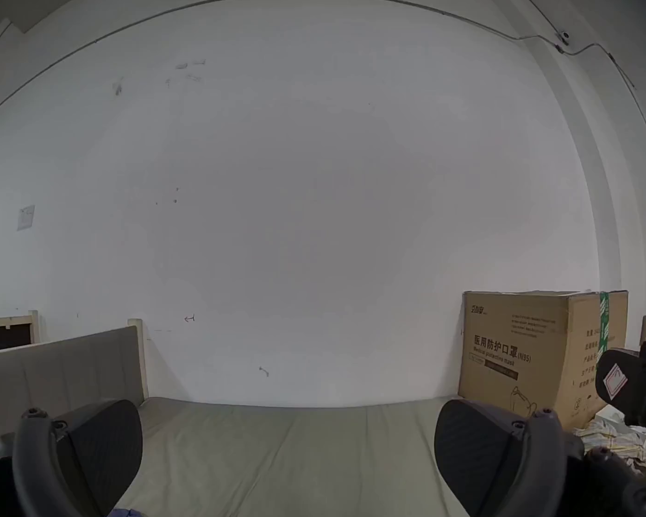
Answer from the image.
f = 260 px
What's the camera's distance to pixel (x=418, y=188) in cm? Return JSON.

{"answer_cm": 119}

As seen in the photo, which lies farther from the camera: pixel (x=342, y=330) or pixel (x=424, y=456)? Return JSON.

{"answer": "pixel (x=342, y=330)"}

Guess how far pixel (x=289, y=458) is from the lens. (in cm) Return JSON.

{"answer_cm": 63}

Along the viewing direction, how far away is pixel (x=339, y=174) in cm? Return JSON.

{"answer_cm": 117}

Okay, pixel (x=247, y=450) versus pixel (x=144, y=86): which one's closer to the camera? Return JSON.

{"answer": "pixel (x=247, y=450)"}

